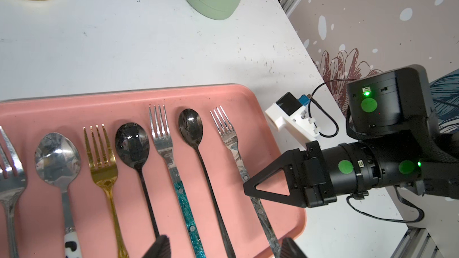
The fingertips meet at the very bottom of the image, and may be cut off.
In the direction the gripper is pointing, how far off is the fork at x=6, y=187? In inches, please.
Approximately 3.3 inches
In the direction the gripper is pointing, how far off is the pink tray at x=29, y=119? In inches, please.
Approximately 5.5 inches
In the direction the gripper is pointing, how far off is the dark spoon at x=189, y=122? In inches, please.
Approximately 7.8 inches
If I want the jaws centered on the pink tray vertically in the wrist view, how far up or down do I go? In inches, please.
0.2 inches up
Tell me which way, left or right, the TCP should go for the dark spoon at x=189, y=122.
Left
How far is the fork at x=6, y=187 laterally from where the fingertips are? In inches, please.
8.5 inches to the left
